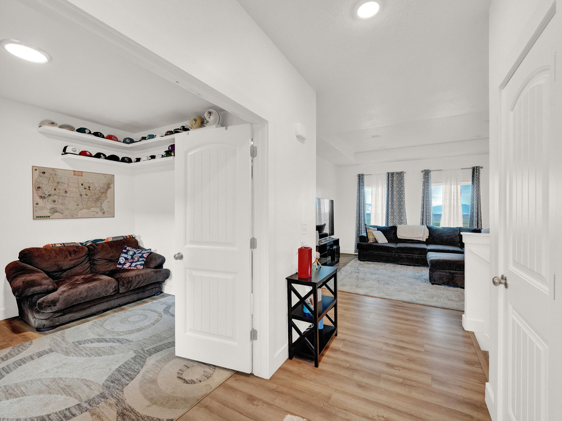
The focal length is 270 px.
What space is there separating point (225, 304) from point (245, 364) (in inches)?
18.9

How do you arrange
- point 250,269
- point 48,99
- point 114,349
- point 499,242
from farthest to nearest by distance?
point 48,99 → point 114,349 → point 250,269 → point 499,242

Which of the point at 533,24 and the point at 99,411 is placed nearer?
the point at 533,24

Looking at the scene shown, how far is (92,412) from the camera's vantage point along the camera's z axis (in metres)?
1.73

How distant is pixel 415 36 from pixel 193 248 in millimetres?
2509

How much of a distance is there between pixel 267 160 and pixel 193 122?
1.30 meters

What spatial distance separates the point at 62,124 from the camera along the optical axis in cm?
364

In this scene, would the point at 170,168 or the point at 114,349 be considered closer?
the point at 114,349

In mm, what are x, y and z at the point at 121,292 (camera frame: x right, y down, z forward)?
(-2130, 1092, 3522)

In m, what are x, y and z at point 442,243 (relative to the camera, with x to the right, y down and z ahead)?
(3.85, 0.80, 6.63)

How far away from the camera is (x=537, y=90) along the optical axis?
3.72 ft

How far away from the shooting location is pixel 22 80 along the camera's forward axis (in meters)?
2.69

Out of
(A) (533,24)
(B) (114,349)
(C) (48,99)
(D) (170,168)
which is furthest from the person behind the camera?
(D) (170,168)

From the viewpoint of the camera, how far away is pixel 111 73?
8.44 ft

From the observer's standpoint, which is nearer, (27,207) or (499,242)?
(499,242)

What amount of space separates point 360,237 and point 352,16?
5.73 metres

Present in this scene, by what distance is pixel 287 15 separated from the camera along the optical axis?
1897mm

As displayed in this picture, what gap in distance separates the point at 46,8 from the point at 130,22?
270 millimetres

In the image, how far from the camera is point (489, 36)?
6.21 feet

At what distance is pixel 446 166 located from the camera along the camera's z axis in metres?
6.99

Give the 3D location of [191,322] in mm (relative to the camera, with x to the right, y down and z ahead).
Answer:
(-788, 977, 2335)

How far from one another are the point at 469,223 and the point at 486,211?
441 millimetres

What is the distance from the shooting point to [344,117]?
4169 mm
